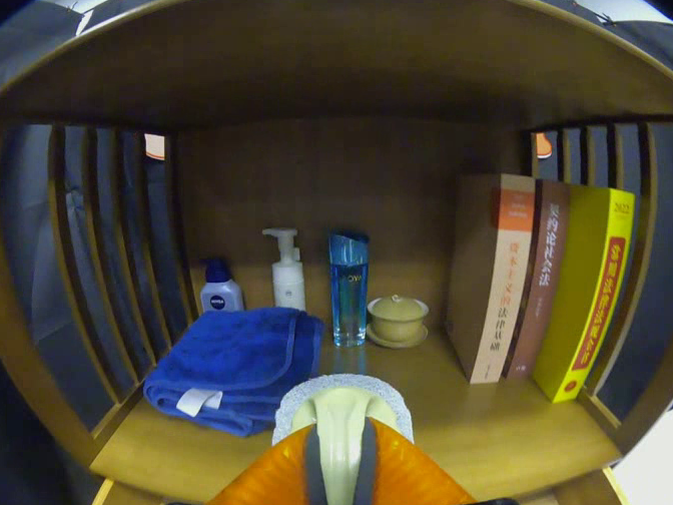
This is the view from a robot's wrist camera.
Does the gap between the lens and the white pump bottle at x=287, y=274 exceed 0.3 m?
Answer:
Yes
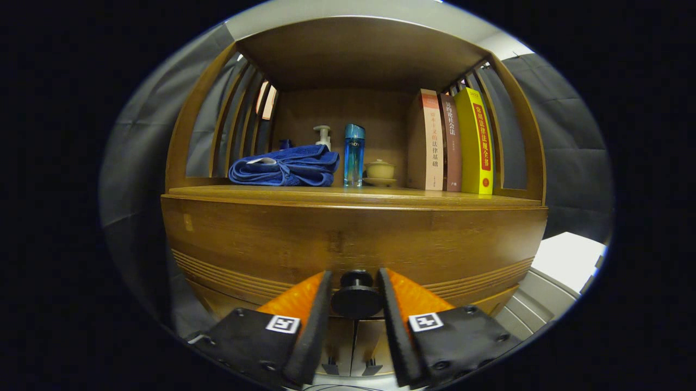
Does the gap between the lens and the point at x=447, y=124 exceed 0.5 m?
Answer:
No
